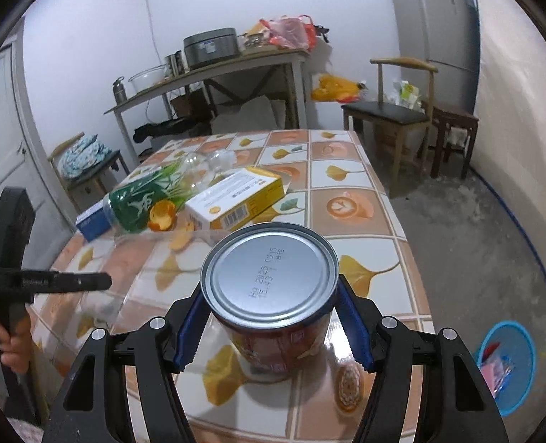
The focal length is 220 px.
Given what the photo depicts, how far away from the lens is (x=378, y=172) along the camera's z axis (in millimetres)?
1205

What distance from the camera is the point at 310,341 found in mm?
102

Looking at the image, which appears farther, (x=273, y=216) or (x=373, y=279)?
(x=273, y=216)

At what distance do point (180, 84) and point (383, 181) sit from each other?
121.1cm

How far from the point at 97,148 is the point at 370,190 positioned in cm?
157.0

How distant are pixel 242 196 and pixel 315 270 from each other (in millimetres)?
198

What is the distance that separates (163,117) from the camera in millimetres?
1537

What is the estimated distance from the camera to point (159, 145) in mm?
1274

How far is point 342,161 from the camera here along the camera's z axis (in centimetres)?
37.7

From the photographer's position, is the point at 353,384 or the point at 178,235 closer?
the point at 353,384

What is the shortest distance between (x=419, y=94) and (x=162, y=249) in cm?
185.9

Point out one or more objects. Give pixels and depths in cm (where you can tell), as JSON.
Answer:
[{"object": "blue waste basket", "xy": [509, 365]}, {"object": "red drink can", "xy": [270, 276], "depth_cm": 9.8}, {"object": "chair", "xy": [394, 112], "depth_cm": 89.2}, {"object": "cluttered side table", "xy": [213, 69], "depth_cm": 78.9}]

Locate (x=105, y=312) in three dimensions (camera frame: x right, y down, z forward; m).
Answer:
(-0.211, 0.113, 0.195)

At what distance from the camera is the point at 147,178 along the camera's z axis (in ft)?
1.023

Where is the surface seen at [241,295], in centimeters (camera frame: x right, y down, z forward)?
(-1.4, 3.3, 9.2)

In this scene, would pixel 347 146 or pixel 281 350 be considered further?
pixel 347 146

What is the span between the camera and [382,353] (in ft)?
0.195

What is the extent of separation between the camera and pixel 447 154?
115.1 cm
